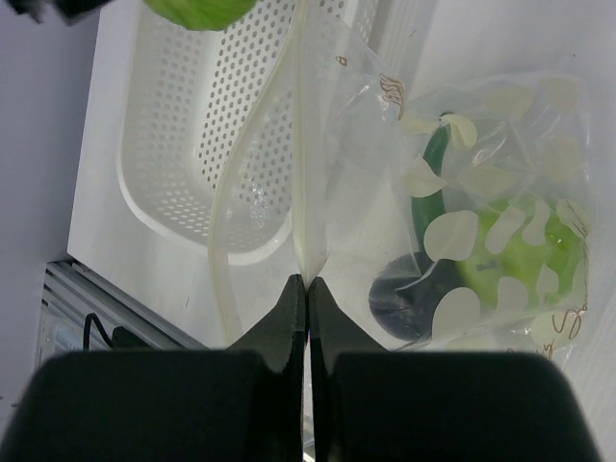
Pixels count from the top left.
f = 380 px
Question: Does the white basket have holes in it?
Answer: Yes, many small holes.

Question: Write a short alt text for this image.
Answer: A robot gripper above clear plastic bags and a white basket on a white surface.

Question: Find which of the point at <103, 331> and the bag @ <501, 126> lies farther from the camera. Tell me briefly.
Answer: The point at <103, 331> is the farther one.

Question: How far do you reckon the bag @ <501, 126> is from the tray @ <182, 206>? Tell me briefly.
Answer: Approximately 32.3 centimetres.

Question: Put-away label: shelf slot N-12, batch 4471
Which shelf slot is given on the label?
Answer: N-12

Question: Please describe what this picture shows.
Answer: A dark gripper is over a white surface with a white perforated basket, a clear plastic bag, and a patterned bag holding green and dark items.

